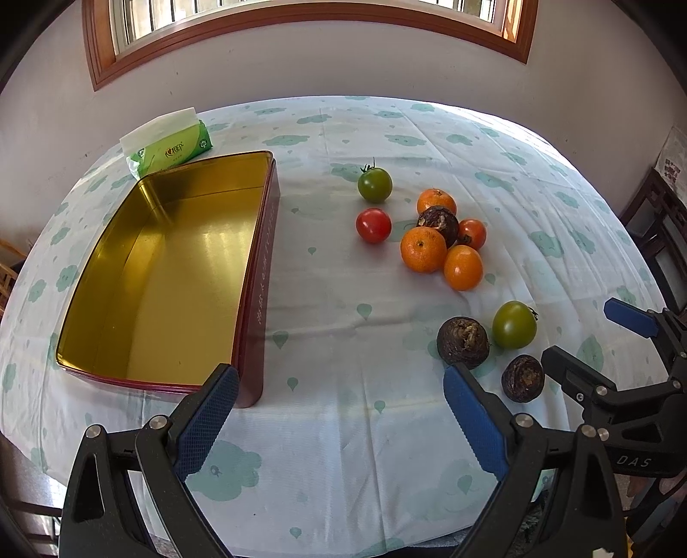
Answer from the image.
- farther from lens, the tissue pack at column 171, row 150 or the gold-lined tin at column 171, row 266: The tissue pack
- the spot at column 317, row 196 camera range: 272 millimeters
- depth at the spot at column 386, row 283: 212 millimeters
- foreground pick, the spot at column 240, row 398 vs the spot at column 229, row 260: The spot at column 240, row 398
